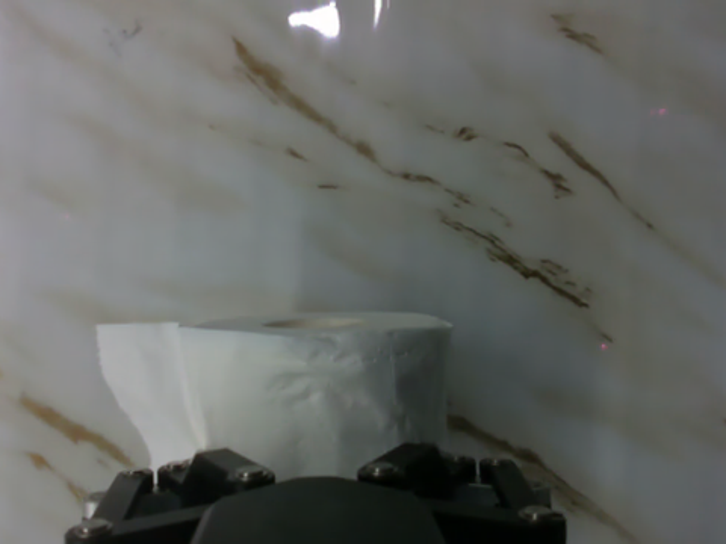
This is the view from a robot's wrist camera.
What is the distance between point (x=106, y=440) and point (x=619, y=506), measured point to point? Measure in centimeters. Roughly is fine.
27 cm
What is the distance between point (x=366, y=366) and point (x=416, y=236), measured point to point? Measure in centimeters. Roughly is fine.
17 cm
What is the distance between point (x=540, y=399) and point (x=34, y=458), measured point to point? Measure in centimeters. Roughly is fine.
27 cm
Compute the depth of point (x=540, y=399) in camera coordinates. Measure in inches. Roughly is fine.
14 in
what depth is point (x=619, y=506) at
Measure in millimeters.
366 mm
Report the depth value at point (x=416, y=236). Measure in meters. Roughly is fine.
0.36 m
